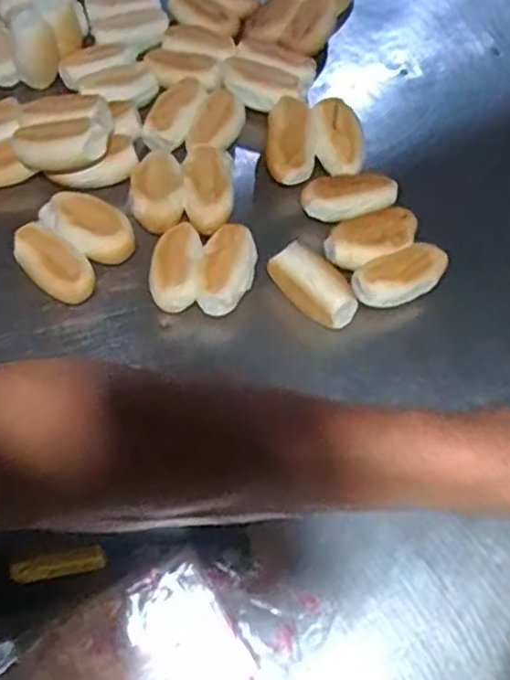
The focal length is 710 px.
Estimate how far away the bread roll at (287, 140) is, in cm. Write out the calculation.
Edge pixels: (291, 96), (288, 186)
Physical span ≈ 8.7 cm
Span in pixels = √((291 - 288)² + (186 - 96)²) = 90 px
Distance = focal length · physical span / span in pixels = 710 · 8.7 / 90 = 68.6 cm
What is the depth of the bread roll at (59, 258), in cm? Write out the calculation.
Edge pixels: (16, 230), (89, 297)
Physical span ≈ 8.7 cm
Span in pixels = √((89 - 16)² + (297 - 230)²) = 99 px
Distance = focal length · physical span / span in pixels = 710 · 8.7 / 99 = 62.4 cm
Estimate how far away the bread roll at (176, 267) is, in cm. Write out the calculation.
Edge pixels: (181, 222), (170, 313)
Physical span ≈ 8.1 cm
Span in pixels = √((181 - 170)² + (313 - 222)²) = 92 px
Distance = focal length · physical span / span in pixels = 710 · 8.1 / 92 = 62.5 cm
